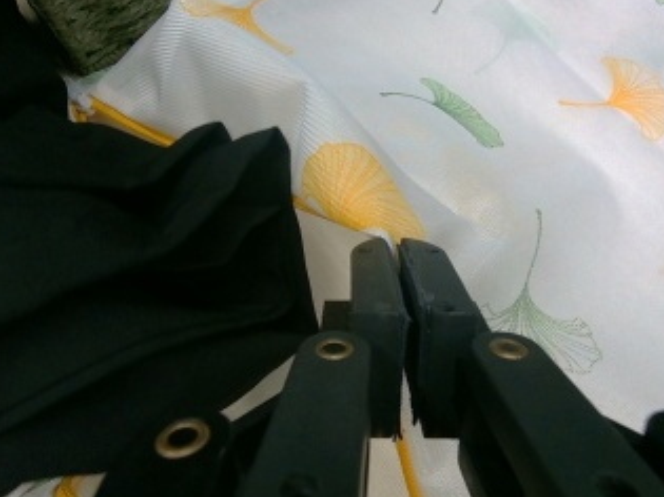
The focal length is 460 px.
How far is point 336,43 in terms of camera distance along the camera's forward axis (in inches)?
10.23

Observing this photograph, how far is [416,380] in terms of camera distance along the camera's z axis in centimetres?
8.1

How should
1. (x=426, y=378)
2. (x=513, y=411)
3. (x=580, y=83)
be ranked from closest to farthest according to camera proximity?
(x=513, y=411) < (x=426, y=378) < (x=580, y=83)

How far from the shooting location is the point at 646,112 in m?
0.23

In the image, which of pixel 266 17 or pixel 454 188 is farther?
pixel 266 17

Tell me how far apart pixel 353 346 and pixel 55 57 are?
0.25 m

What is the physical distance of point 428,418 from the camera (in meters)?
0.08

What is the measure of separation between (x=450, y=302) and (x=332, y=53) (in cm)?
21.3

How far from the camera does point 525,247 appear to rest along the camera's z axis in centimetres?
20.8

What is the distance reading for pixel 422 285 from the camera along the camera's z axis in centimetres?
8.6

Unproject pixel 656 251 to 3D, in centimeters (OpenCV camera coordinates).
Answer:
(15.4, 0.2, 20.9)

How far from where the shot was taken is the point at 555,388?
0.06 metres

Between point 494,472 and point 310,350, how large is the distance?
0.105 feet

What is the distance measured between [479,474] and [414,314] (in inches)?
1.13

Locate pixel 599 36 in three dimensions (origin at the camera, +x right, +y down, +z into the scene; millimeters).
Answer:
(152, -120, 251)

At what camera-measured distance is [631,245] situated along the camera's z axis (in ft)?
0.69

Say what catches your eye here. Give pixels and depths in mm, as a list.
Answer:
- thin stuff (540, 186): 219 mm

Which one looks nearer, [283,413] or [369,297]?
[283,413]
